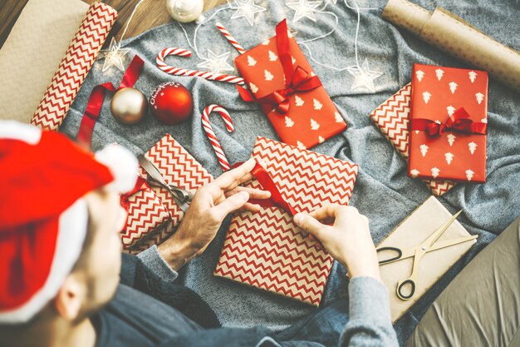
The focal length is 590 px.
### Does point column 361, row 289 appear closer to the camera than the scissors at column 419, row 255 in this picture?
yes

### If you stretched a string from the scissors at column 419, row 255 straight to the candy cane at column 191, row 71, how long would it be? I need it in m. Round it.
0.48 metres

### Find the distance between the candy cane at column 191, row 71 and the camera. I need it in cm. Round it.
102 centimetres

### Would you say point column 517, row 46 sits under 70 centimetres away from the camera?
no

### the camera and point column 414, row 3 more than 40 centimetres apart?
yes

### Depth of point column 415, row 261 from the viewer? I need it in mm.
909 millimetres

